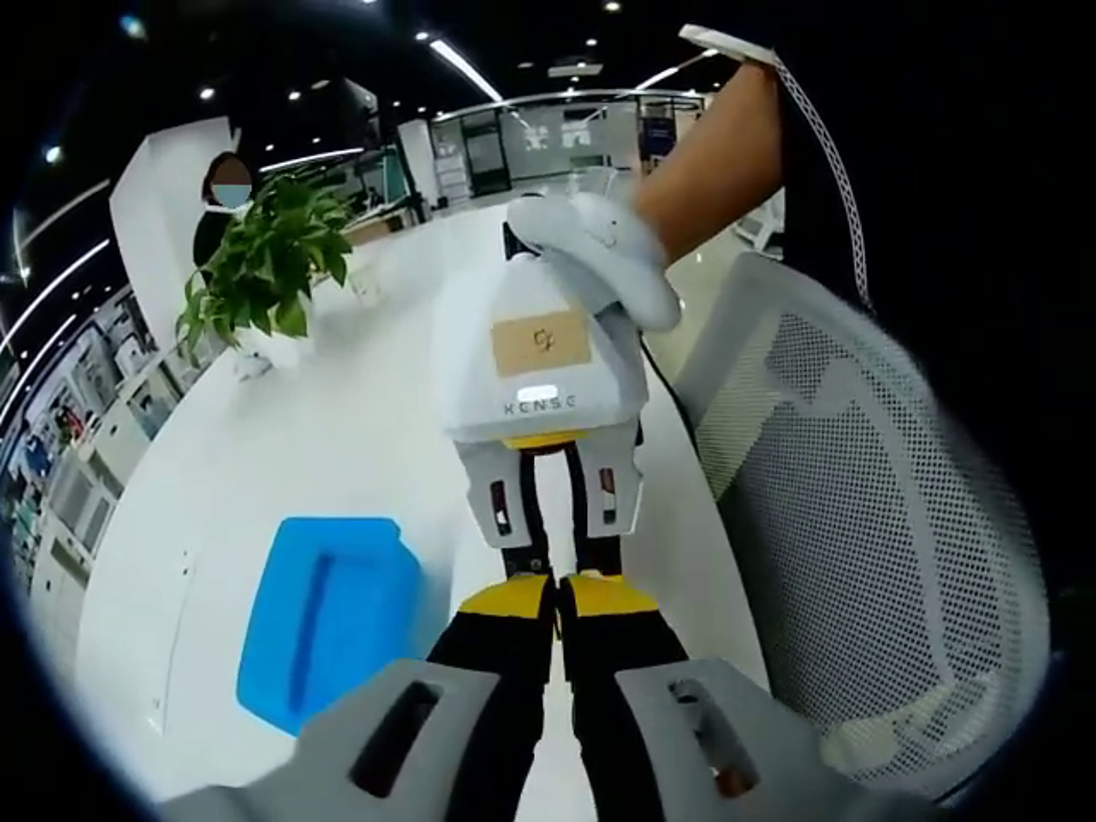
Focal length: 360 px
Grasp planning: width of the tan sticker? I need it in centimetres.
Approximately 1.6 centimetres.
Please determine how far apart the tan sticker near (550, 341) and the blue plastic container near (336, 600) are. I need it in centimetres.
Approximately 27.1 centimetres.
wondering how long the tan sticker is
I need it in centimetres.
Approximately 2.7 centimetres.
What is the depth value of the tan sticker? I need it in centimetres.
Approximately 10.2 centimetres.
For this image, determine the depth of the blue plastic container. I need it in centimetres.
Approximately 22.3 centimetres.
